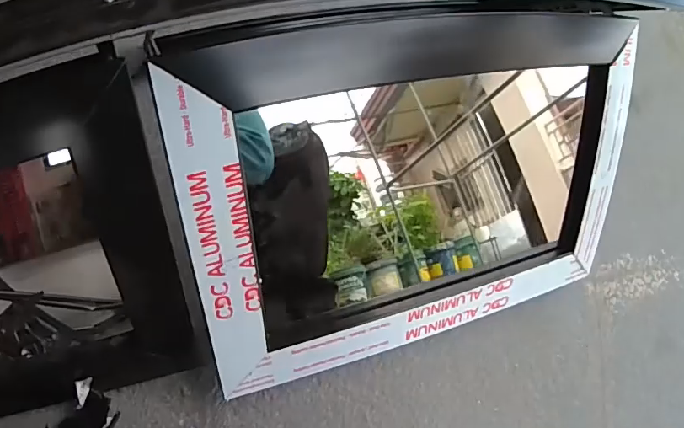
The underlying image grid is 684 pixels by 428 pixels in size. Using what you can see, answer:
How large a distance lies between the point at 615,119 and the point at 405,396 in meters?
0.451

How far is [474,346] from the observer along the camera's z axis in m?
0.690

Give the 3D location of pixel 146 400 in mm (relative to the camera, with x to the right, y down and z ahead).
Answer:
(-227, 221, 556)

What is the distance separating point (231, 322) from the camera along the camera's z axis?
0.494 meters

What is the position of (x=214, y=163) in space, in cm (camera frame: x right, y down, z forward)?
(-10.0, -4.1, 40.6)

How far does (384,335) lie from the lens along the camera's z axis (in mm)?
596

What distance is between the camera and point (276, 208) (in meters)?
0.472

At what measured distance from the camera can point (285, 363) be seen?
0.552 meters

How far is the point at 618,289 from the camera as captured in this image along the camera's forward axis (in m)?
0.795

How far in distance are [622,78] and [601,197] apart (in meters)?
0.163

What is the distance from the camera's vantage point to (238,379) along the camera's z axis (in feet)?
1.741

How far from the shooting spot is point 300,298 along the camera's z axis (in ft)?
2.871

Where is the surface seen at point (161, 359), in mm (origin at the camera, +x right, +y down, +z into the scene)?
(-205, 167, 553)

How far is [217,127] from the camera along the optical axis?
1.288 feet

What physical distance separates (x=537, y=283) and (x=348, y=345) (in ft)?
0.937
